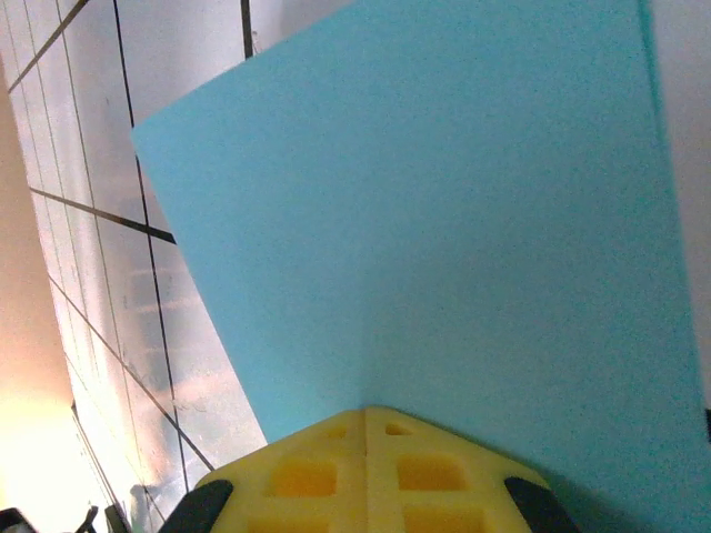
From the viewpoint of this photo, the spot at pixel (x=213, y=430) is 17.7 cm away.
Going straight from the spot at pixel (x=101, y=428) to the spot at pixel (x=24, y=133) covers 30.1 cm.
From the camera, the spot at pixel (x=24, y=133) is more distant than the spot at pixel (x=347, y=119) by 35.7 cm.
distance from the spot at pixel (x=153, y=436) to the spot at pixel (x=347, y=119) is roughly 25.8 cm
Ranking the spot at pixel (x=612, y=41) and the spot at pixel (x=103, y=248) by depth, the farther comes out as the spot at pixel (x=103, y=248).
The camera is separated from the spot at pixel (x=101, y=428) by 42.7 cm.
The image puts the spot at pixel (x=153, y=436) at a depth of 26.4 cm.
